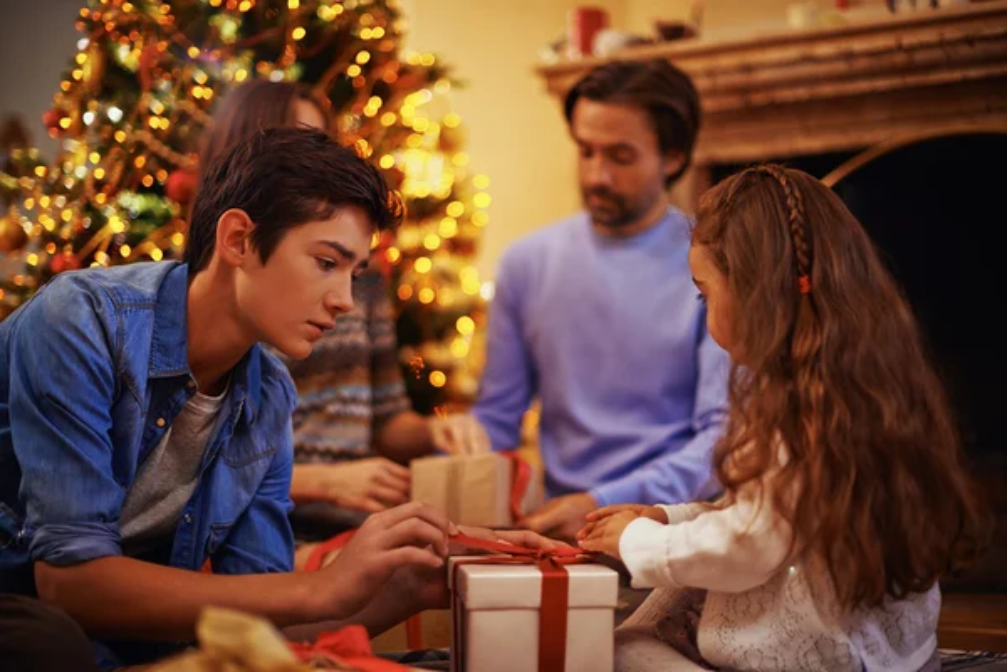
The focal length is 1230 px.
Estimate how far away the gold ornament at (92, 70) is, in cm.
277.3
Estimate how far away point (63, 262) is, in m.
2.80
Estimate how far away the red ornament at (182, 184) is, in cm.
291.8
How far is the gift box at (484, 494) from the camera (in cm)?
231.4
